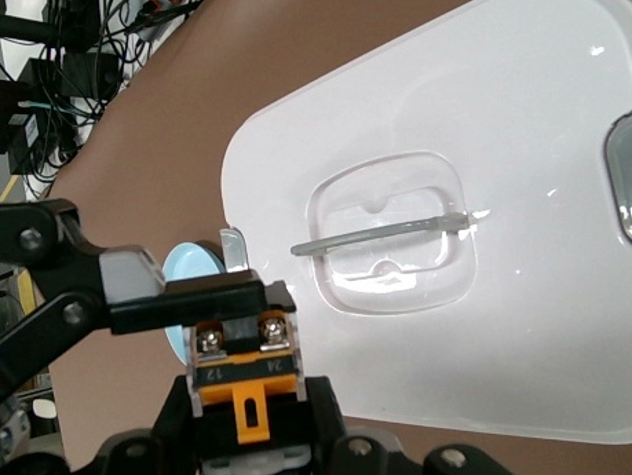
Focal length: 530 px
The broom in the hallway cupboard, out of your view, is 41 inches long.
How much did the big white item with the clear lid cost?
Can't tell from the photo.
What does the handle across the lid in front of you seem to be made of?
It seems to be made of plastic.
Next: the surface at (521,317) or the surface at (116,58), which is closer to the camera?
the surface at (521,317)
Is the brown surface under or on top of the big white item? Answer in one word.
Under
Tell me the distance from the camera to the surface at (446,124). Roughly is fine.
303 millimetres
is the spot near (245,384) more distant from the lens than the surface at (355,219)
no
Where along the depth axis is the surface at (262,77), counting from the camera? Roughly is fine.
636 millimetres
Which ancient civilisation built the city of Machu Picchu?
Machu Picchu was built by the Inca.
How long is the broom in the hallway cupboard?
41 inches
